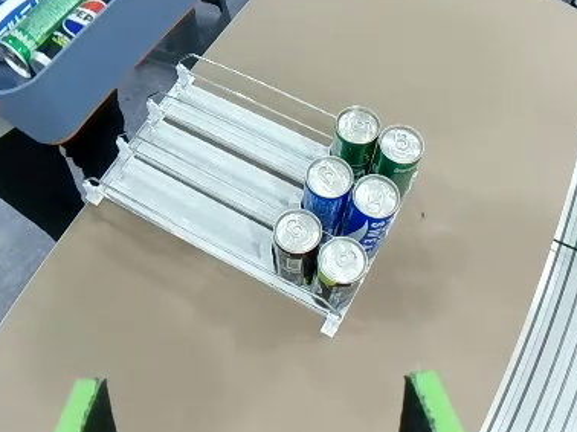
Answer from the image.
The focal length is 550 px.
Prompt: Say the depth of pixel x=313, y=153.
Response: 756 millimetres

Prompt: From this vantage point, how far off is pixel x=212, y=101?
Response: 787 millimetres

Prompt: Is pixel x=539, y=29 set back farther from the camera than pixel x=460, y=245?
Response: yes

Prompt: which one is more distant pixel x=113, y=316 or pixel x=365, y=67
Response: pixel x=365, y=67

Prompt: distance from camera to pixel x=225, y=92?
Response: 804 millimetres

